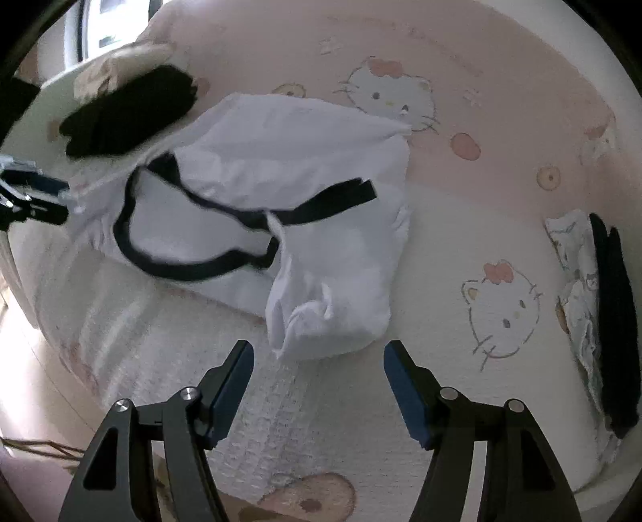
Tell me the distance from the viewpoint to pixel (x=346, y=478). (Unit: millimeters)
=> Pixel (x=346, y=478) sits about 104 millimeters away.
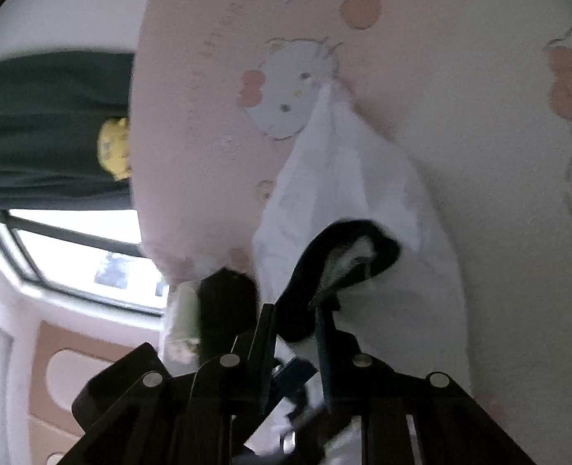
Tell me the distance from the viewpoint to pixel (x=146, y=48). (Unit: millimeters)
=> Pixel (x=146, y=48) sits about 331 millimeters away.
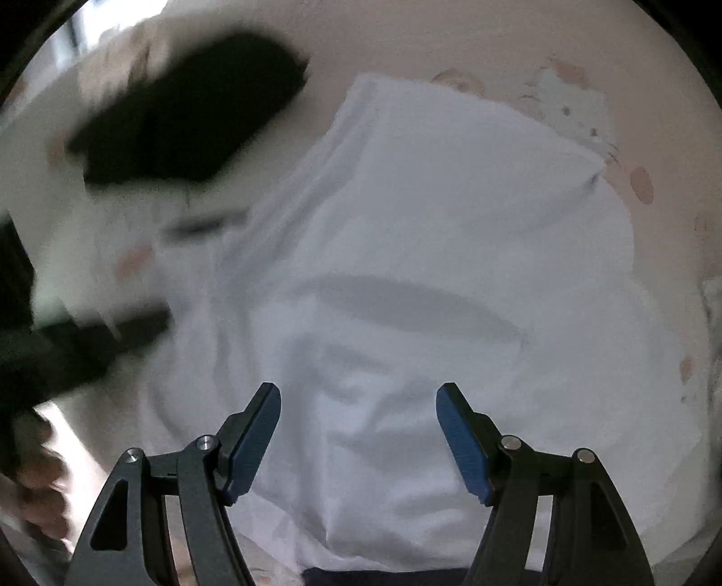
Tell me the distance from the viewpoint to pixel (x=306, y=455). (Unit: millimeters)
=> Pixel (x=306, y=455) sits about 124 millimeters away.
